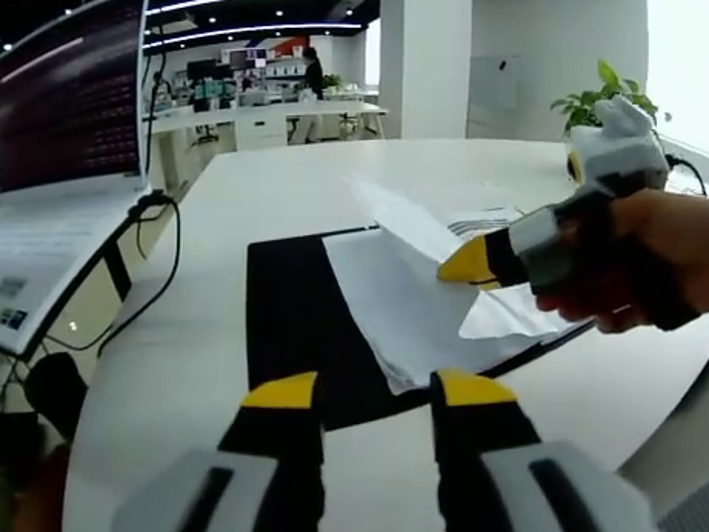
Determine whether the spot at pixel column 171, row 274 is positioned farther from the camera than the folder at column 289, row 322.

yes

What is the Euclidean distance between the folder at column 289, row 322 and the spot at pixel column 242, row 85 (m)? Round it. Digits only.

4.88

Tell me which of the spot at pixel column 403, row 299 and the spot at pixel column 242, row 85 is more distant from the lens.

spot at pixel column 242, row 85

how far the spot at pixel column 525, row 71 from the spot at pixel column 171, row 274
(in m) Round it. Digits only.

3.54

